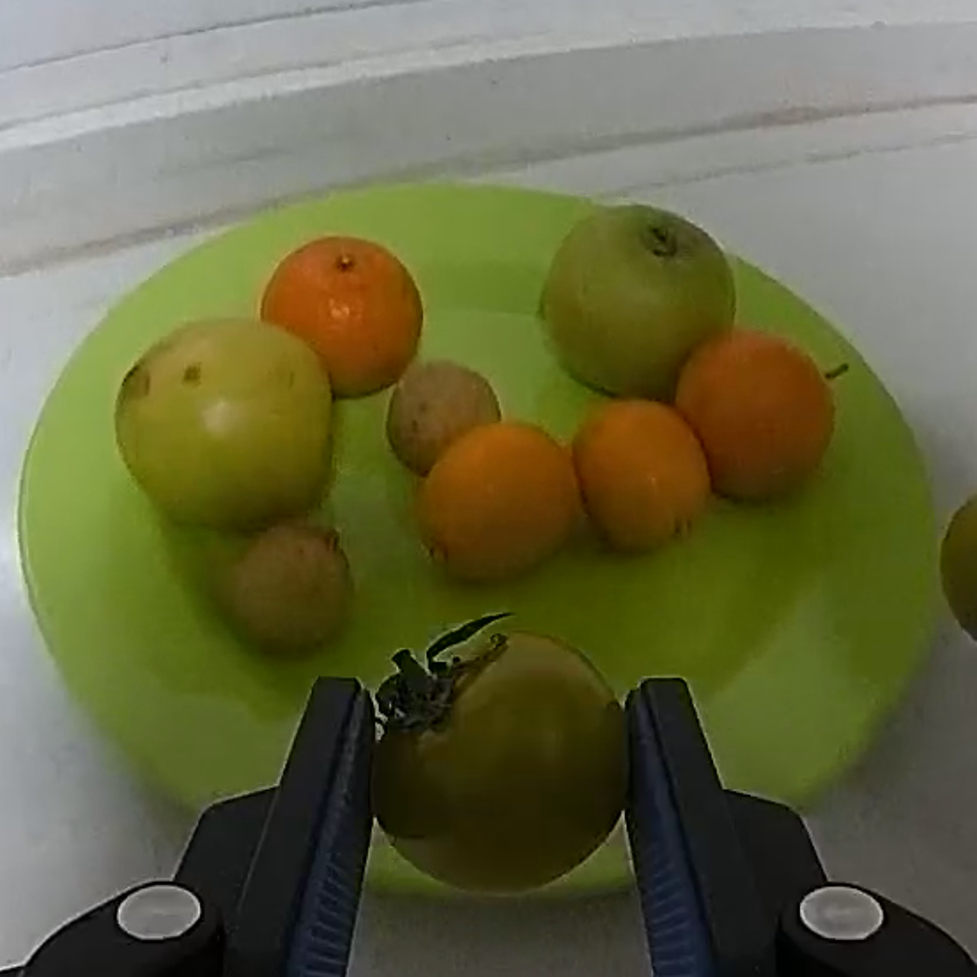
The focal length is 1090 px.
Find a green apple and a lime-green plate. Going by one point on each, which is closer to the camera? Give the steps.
Green apple: pixel (643, 282), depth ≈ 26.5 cm
Lime-green plate: pixel (799, 609), depth ≈ 23.8 cm
Comparison: 23.8 < 26.5
Answer: lime-green plate
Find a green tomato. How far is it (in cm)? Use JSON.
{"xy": [505, 737], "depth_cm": 10.6}
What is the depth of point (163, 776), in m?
0.190
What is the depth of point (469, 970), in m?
0.188
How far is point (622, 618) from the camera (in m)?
0.243
